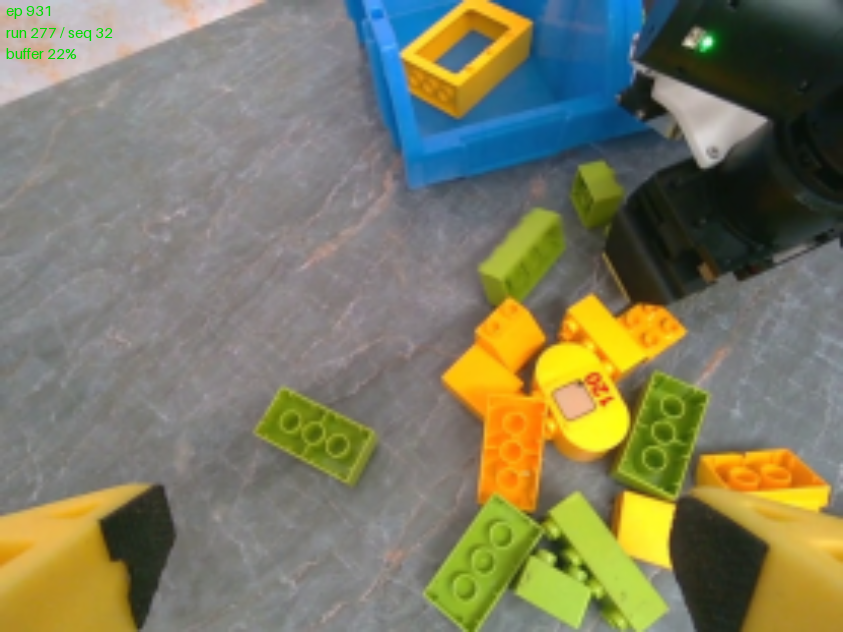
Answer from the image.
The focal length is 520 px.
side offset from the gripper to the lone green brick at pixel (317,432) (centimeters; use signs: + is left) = +6.1
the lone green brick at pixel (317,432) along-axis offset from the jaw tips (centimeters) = 17.4
